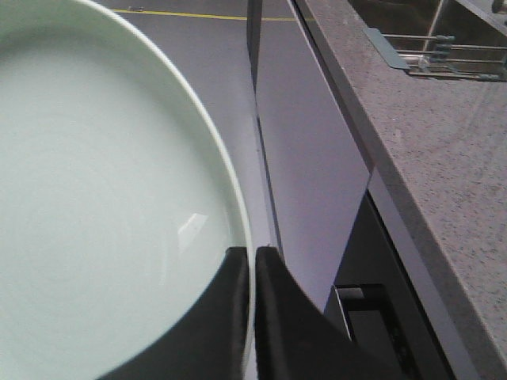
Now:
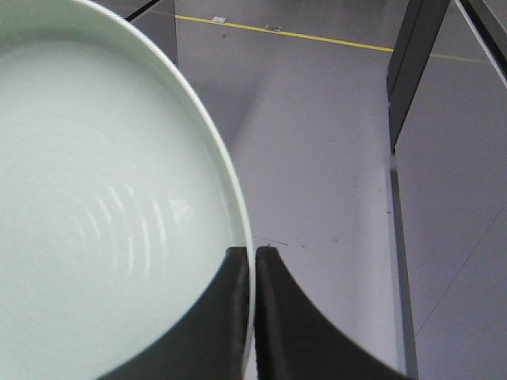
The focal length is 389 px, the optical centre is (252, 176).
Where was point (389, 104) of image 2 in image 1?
[250, 65]
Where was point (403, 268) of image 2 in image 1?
[271, 188]
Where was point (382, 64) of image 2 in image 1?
[241, 31]
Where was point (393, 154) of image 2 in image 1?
[256, 105]
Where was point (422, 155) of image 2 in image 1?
[268, 92]
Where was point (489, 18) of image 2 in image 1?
out of view
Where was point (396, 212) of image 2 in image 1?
[264, 149]
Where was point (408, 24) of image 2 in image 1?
out of view
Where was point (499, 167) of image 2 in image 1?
[298, 74]
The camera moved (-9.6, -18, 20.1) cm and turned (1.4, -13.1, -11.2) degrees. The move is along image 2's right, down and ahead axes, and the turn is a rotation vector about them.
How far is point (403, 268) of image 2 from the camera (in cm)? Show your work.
Match in image 1: (271, 188)
Lens distortion: small
Corrected for the turn = (271, 188) rotated by (-1.4, 13.1, 11.2) degrees = (358, 211)
Disparity in y = 211 - 268 = -57 px
Pixels from centre = 211 - 176 = 35 px
Depth = (focal length · move down - pixels from centre · move ahead) / disparity = (389 · (-18) - 35 · 20.1) / (-57) = (-7002 - 703.5) / (-57) = -7705.5 / (-57) = 135.2 cm
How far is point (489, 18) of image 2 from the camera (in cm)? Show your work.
Match in image 1: out of view, so can't triangulate
Estimated depth ≈ 101.2 cm
